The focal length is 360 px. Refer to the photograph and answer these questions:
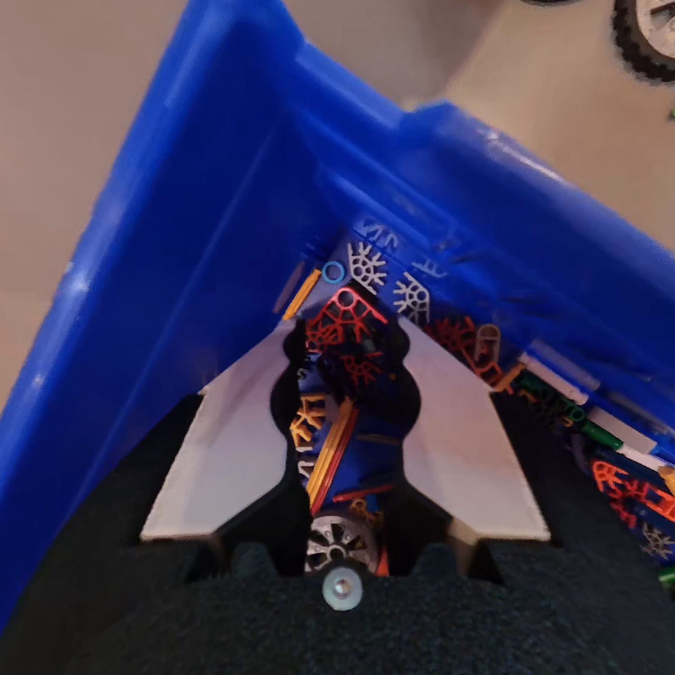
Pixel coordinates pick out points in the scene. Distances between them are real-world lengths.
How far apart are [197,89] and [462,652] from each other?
84 mm

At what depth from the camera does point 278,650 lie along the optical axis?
4.3 cm

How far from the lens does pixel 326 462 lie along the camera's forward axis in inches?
6.27

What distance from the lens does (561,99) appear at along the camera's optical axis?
0.135m

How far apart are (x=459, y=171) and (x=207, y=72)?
0.039 metres

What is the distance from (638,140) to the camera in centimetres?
13.4

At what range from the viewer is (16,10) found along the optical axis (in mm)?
155

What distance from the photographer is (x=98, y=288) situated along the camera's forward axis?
0.060m

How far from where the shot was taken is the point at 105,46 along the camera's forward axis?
0.502 ft

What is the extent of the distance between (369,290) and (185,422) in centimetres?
9.0

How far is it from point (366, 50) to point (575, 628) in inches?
6.98

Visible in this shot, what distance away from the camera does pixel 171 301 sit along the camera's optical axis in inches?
3.13

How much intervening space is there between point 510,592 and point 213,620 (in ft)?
0.135

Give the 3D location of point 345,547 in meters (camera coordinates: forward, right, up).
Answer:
(0.159, 0.004, -0.098)

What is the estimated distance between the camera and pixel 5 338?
0.180 meters

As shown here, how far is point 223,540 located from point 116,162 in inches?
2.45

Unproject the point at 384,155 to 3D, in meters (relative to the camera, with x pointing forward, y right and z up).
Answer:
(0.067, 0.009, 0.032)

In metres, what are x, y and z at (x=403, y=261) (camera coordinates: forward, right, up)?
(0.138, 0.026, 0.028)
